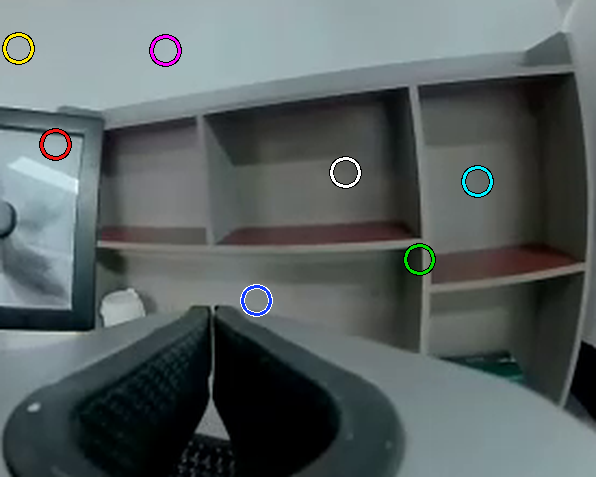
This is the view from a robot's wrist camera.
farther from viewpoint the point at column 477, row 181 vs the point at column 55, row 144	point at column 477, row 181
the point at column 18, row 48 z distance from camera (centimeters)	58.5
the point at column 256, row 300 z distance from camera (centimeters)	65.5
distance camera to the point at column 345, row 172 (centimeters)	57.6
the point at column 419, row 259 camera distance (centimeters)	48.8
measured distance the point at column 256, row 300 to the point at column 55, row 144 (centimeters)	51.6
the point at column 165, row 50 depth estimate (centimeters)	55.4
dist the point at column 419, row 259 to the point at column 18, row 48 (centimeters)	108.6
